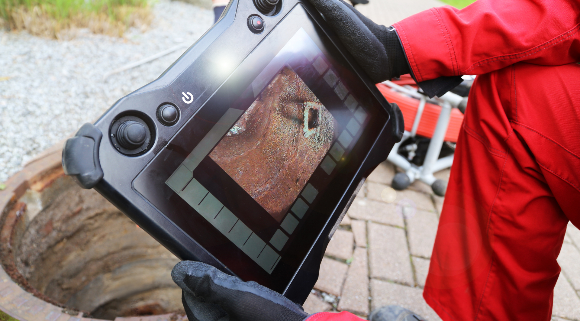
What's the depth to the white metal frame (metres)? Reply in plain English. Answer: Looks like 1.005 m.
What's the length of the vector from the monitor screen at pixel (268, 154) to the white metal frame at pixel (435, 140) (metres)? Reply in plain English. Answer: Around 0.743 m, point to point.
